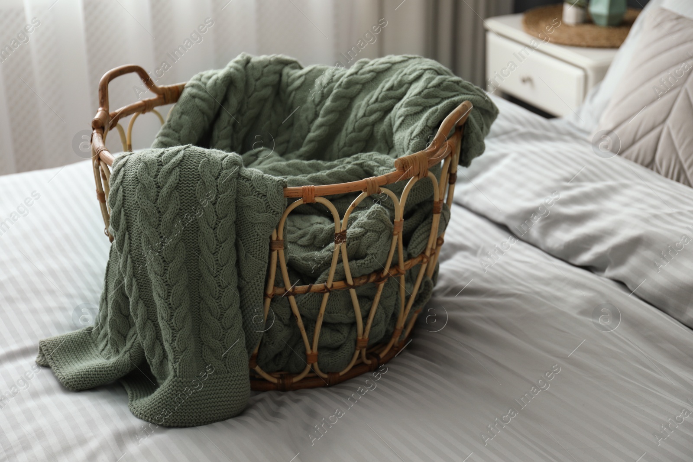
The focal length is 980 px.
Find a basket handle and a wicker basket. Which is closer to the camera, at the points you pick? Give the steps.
Basket handle: pixel (127, 110), depth ≈ 153.1 cm
Wicker basket: pixel (277, 239), depth ≈ 125.6 cm
Compare the depths: 125.6 < 153.1
Closer to the camera: wicker basket
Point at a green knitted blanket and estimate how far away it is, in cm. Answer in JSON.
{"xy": [234, 220], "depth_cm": 125.3}
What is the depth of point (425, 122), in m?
1.40
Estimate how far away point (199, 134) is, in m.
1.55
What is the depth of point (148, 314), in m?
1.29
